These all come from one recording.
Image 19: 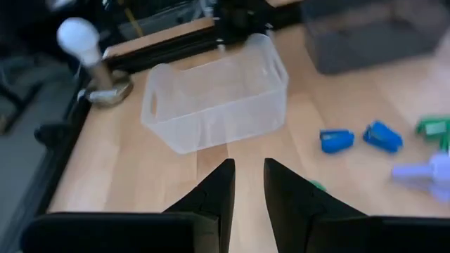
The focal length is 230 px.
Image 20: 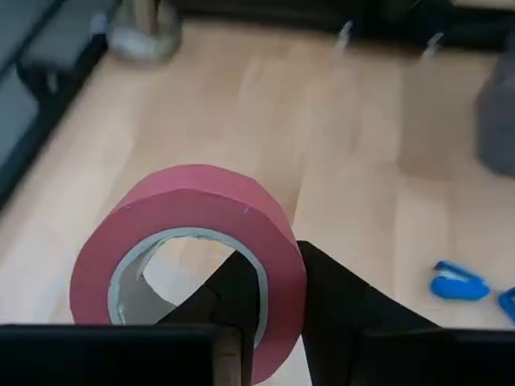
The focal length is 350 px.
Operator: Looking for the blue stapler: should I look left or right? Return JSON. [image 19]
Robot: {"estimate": "right"}
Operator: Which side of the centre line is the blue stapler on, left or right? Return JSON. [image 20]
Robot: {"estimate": "right"}
